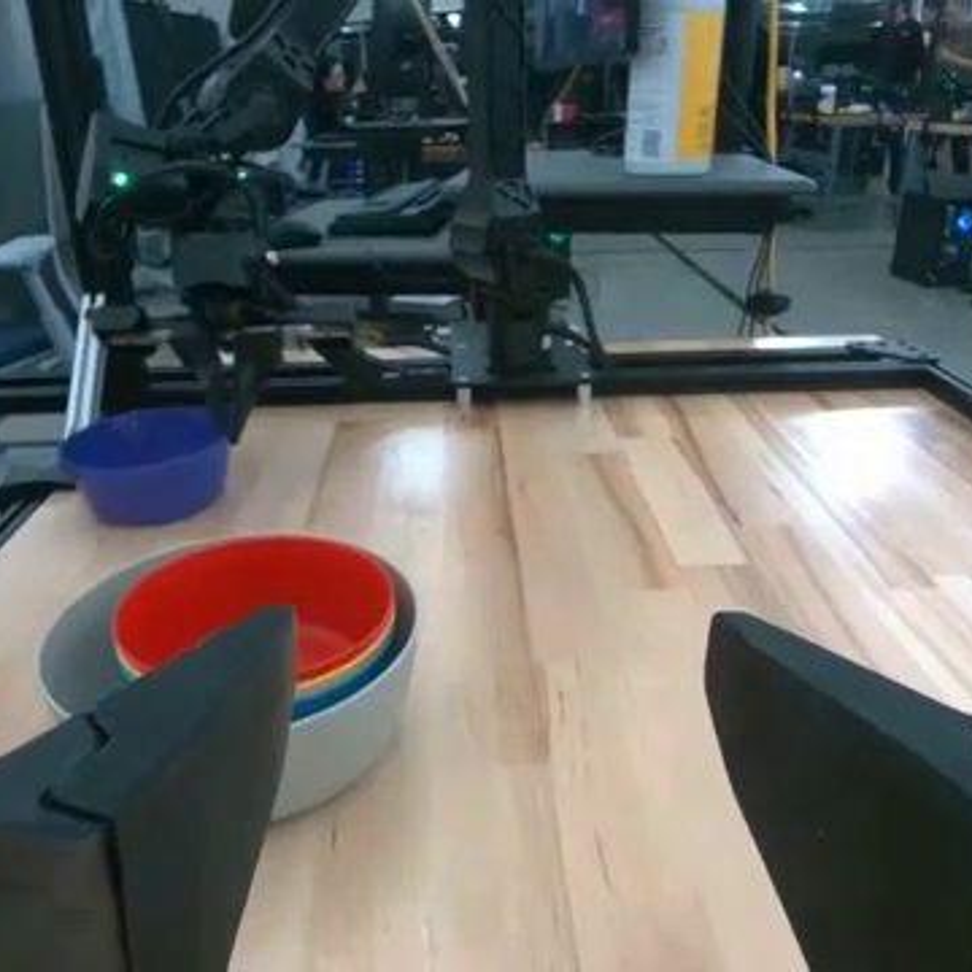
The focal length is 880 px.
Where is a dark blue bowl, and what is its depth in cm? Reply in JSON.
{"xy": [163, 468], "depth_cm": 58.1}
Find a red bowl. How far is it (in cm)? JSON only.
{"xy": [314, 576], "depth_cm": 41.4}
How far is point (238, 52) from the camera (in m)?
0.61
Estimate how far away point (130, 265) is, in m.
0.73
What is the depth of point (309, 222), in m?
1.29
